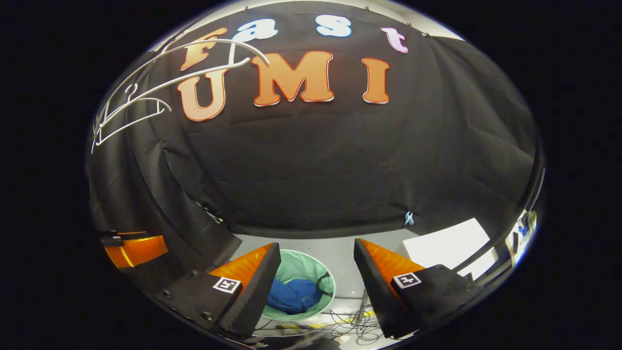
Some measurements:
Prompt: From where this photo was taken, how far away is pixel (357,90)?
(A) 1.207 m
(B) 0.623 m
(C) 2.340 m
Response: B

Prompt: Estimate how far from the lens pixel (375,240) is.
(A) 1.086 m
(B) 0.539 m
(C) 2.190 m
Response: A

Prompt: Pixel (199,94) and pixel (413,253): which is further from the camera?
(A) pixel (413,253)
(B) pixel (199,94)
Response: B

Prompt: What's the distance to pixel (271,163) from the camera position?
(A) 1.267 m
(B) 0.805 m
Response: B

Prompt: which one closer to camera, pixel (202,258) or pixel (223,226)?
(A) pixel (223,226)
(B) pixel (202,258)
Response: B

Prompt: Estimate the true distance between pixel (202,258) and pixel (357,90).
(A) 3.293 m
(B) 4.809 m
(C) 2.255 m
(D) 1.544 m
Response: D

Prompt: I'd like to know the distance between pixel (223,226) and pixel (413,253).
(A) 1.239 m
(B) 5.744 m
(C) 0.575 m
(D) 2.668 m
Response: A

